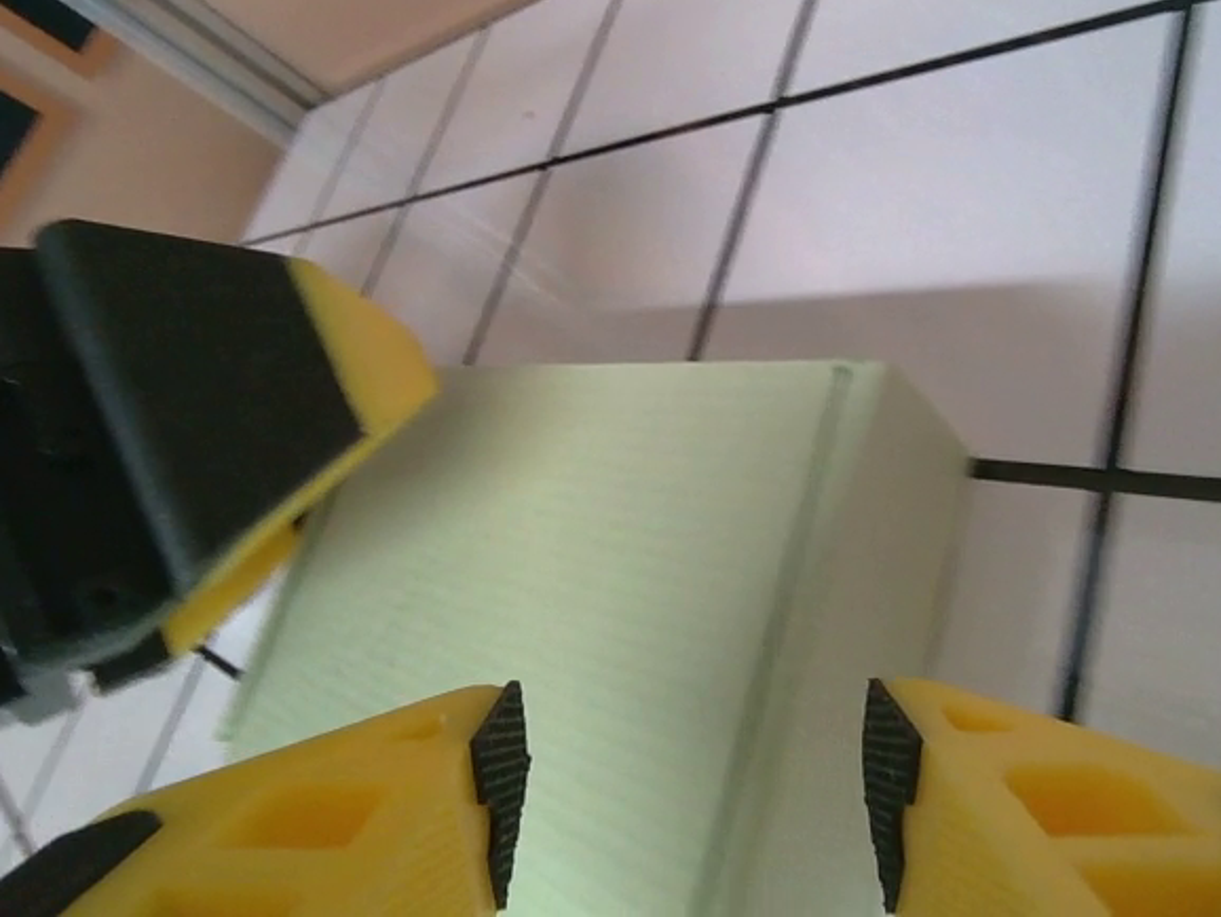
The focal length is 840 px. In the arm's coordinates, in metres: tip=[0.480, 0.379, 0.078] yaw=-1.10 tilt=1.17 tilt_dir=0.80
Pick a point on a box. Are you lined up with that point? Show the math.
Box: at (613, 579)
Spot straight below the gripper: (795, 760)
Offset right in the image ≈ -0.031 m
Offset up in the image ≈ 0.032 m
Image right, in the arm's axes = (cos(yaw), sin(yaw)) = (cos(-1.10), sin(-1.10)) = (0.454, -0.891)
Image up, in the arm's axes = (-sin(yaw), cos(yaw)) = (0.891, 0.454)
Move = offset right × image right + offset up × image up = -0.031 × (0.454, -0.891) + 0.032 × (0.891, 0.454) = (0.014, 0.042) m
New position = tip + move = (0.480, 0.379) + (0.014, 0.042) = (0.494, 0.421) m
Distance to move = √(0.014² + 0.042²) = 0.044 m
Lined up (within 0.02 m)? 0.044 ≥ 0.02, so no
